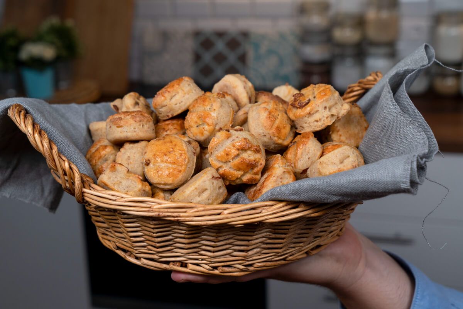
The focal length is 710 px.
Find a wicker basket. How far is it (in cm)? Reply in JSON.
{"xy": [197, 222], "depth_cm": 61.9}
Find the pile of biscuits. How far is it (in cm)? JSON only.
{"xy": [224, 141], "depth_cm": 67.6}
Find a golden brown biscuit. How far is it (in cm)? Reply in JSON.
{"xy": [316, 108], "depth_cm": 69.1}
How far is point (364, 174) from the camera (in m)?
0.620
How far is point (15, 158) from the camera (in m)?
0.731
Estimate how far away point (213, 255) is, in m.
0.649
